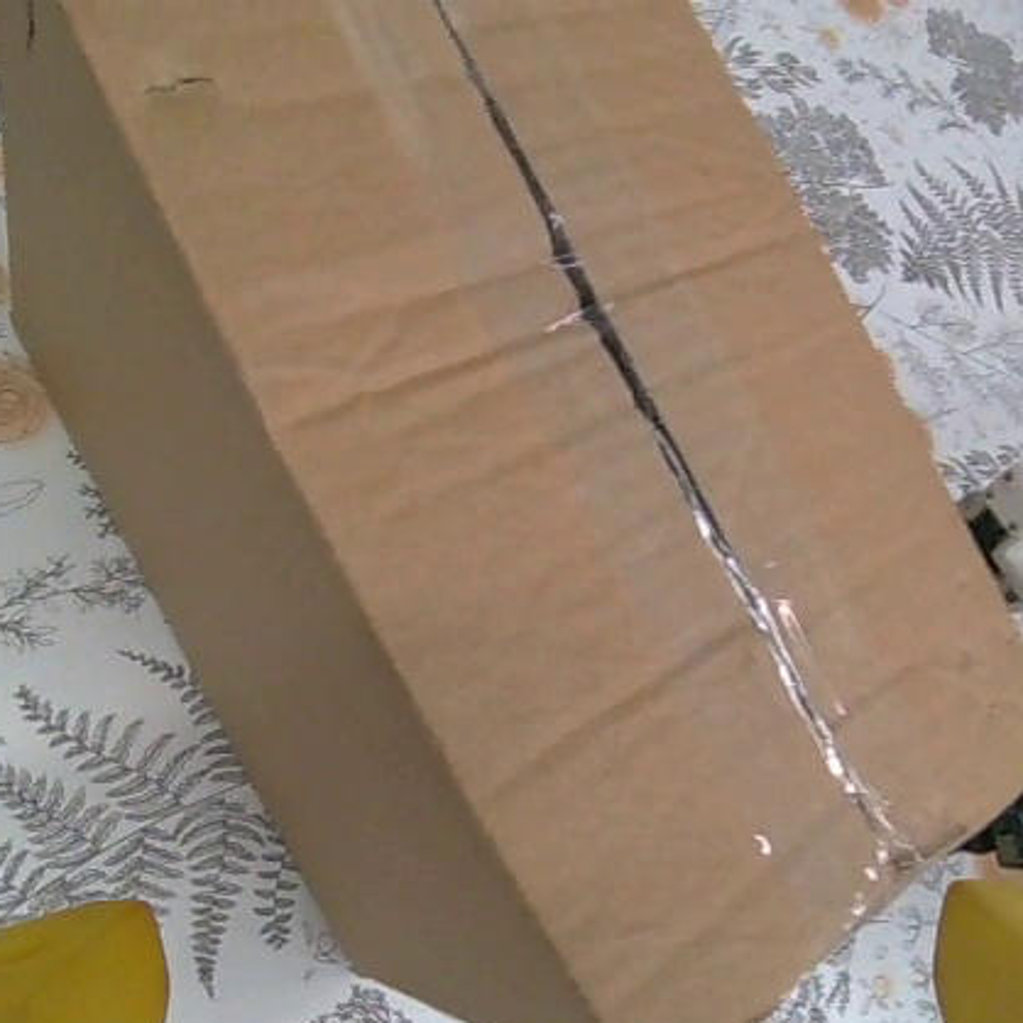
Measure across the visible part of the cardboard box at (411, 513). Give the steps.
True size ≈ 19.6 cm
Edges: (180, 635), (841, 289)
Apparent size = √((841 - 180)² + (635 - 289)²) = 746 px
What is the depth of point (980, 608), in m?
0.21
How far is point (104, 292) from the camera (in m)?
0.19
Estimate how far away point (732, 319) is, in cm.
19.7
